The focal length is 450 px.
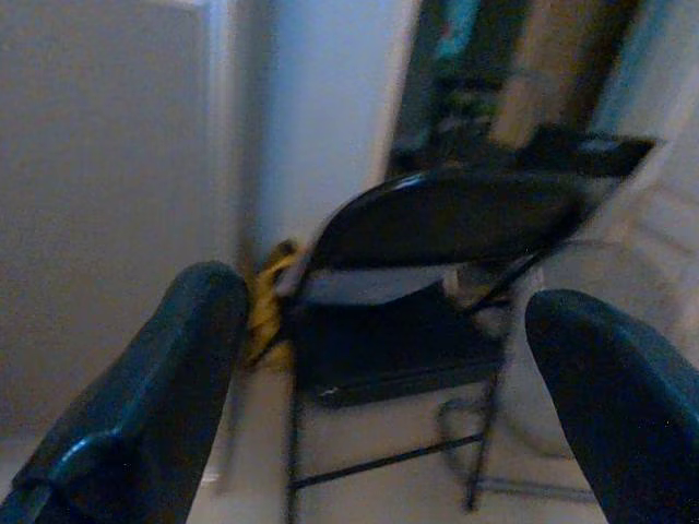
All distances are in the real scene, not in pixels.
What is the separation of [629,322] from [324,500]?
2.923ft

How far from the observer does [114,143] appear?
54.7 cm

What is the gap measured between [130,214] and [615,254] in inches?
33.93

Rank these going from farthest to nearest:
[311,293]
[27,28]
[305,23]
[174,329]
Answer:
[305,23], [311,293], [27,28], [174,329]

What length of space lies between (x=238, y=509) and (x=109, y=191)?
61.4cm

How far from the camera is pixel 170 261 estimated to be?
2.099 ft

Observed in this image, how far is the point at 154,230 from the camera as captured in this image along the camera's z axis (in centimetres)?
61.2

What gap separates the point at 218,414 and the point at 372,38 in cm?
103.3

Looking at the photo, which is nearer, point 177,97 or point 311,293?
point 177,97

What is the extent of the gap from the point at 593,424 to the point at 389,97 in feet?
3.454

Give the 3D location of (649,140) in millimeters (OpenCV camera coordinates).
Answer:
(676, -277, 1015)

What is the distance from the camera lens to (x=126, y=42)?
19.48 inches

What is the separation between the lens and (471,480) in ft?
2.844

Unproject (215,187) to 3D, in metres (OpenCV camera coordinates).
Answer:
(-0.178, -0.097, 0.581)

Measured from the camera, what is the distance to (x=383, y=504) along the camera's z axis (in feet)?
2.810

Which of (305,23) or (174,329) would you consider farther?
(305,23)

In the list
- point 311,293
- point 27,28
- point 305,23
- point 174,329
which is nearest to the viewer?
point 174,329

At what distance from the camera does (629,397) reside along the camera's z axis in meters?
0.071

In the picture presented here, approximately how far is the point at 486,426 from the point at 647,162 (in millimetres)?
802

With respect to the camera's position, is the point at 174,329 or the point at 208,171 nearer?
the point at 174,329

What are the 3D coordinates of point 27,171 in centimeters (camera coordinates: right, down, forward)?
(-40.1, -11.1, 55.2)

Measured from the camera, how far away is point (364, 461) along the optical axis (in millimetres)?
940

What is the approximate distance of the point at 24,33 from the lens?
1.570 feet
